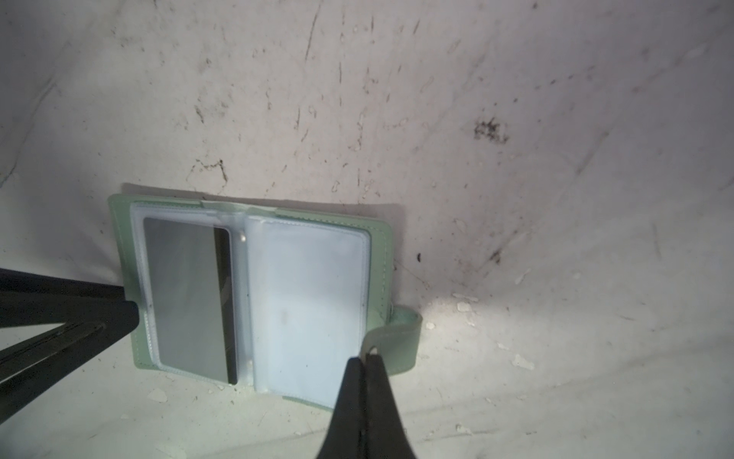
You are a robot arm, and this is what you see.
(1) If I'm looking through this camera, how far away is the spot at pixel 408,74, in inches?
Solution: 4.1 in
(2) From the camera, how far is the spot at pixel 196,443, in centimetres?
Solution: 18.2 cm
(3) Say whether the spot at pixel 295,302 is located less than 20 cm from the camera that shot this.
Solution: yes
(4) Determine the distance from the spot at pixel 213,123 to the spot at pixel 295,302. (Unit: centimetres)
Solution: 9.3 cm
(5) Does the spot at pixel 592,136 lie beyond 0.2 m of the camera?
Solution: no
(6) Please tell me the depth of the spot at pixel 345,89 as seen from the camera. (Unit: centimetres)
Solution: 11.0 cm
